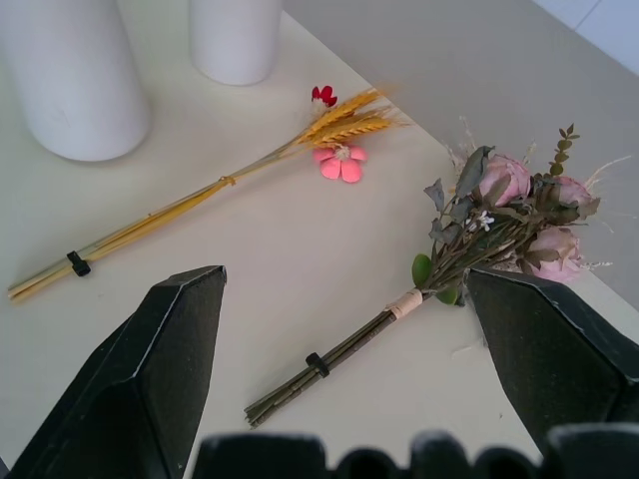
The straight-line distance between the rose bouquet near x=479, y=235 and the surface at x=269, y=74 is 245 millimeters.
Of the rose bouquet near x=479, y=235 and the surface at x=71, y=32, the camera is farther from the rose bouquet near x=479, y=235.
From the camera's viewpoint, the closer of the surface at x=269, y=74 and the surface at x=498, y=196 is the surface at x=498, y=196.
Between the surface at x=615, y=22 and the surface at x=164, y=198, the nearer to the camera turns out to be the surface at x=164, y=198.
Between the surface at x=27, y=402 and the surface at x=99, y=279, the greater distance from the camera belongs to the surface at x=99, y=279.
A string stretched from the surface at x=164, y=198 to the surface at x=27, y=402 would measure 153 millimeters.
